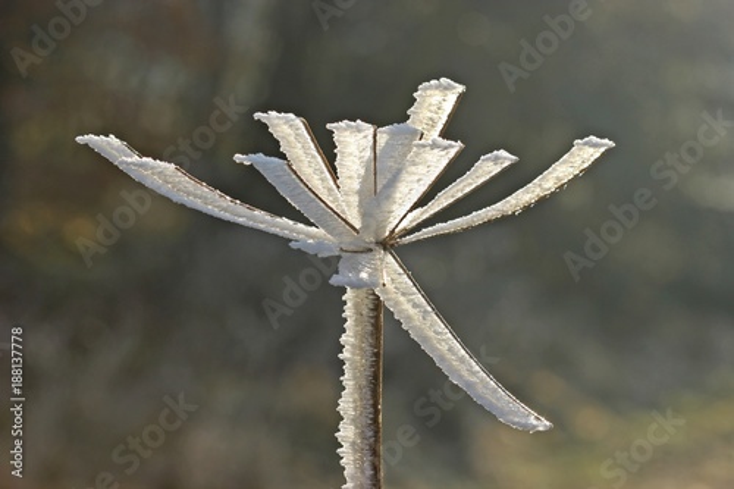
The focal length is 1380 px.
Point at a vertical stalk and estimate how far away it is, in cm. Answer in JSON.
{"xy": [361, 391], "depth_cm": 16.1}
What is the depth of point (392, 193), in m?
0.155
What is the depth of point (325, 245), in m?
0.162
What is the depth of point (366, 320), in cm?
16.0
